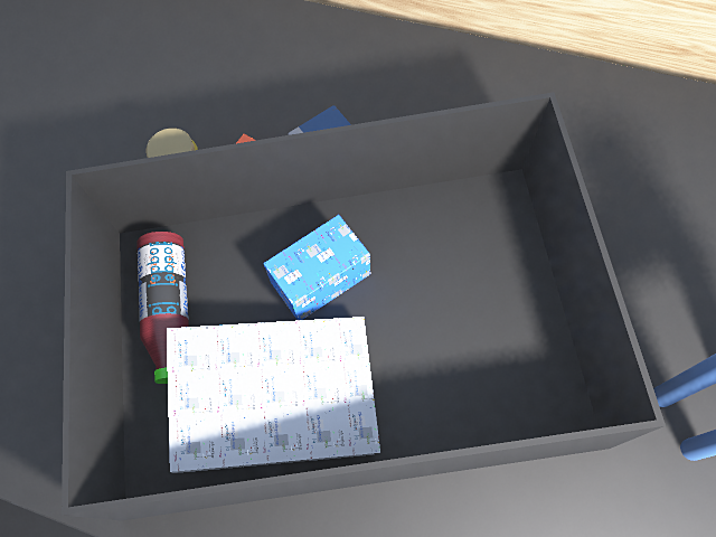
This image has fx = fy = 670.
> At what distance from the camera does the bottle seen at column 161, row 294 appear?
Around 848 mm
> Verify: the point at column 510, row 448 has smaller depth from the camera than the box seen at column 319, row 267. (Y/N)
Y
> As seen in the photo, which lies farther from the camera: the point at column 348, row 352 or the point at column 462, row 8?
The point at column 462, row 8
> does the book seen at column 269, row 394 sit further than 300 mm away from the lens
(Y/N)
Y
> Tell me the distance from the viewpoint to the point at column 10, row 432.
Around 849 mm
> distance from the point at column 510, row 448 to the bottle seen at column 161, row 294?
Around 463 mm
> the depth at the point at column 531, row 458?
Around 797 mm
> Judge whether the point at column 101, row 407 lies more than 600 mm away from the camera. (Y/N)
Y
